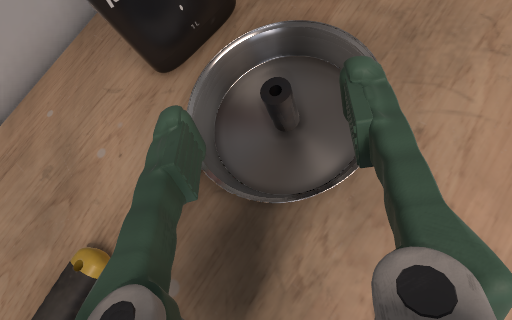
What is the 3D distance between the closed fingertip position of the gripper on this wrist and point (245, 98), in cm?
13.0

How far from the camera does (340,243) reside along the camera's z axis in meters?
0.21

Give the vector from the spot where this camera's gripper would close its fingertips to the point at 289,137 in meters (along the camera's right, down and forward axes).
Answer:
(0.023, 0.004, 0.102)

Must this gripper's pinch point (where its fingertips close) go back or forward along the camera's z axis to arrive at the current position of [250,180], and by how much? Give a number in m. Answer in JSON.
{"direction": "forward", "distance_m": 0.099}

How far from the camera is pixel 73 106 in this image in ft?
1.09

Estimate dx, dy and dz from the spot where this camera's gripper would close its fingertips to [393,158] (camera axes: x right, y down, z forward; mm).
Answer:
(33, 21, -54)

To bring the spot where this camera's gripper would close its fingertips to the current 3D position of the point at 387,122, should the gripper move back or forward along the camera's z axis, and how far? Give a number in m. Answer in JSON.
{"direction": "back", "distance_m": 0.044}

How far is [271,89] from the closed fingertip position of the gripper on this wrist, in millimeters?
75

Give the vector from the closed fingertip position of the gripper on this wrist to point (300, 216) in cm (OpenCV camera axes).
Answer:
(3.0, 6.6, 9.1)

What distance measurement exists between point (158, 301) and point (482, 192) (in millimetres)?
220

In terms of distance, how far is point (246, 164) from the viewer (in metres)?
0.24

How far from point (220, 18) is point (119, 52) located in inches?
5.20

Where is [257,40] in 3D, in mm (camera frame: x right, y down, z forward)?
(1, -102, 249)

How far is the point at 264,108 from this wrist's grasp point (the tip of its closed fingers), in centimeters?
11.9

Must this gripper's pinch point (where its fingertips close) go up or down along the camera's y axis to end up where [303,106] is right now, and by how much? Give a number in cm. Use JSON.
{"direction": "up", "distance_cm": 2.3}

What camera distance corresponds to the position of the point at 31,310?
261 mm

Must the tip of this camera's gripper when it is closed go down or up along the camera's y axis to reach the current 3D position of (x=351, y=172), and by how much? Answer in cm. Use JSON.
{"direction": "down", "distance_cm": 3.0}

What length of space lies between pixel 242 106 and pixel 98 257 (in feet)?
0.57

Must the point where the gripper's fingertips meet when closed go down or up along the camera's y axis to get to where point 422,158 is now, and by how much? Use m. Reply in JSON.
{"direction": "down", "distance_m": 0.021}

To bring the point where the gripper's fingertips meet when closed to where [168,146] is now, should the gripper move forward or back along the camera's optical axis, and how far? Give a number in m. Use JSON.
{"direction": "back", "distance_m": 0.018}
